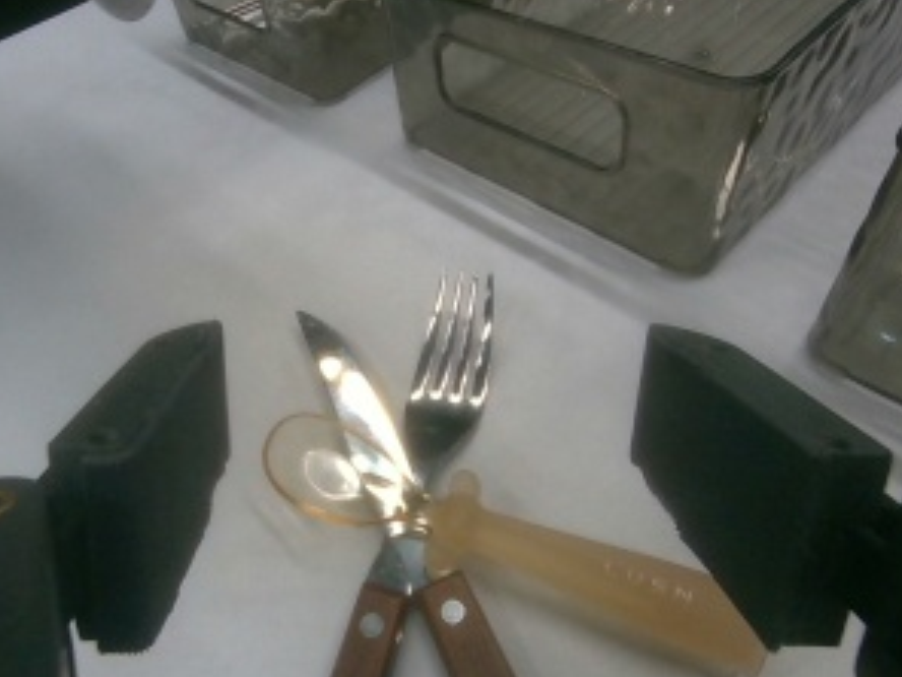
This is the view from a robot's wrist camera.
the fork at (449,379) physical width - 2 cm
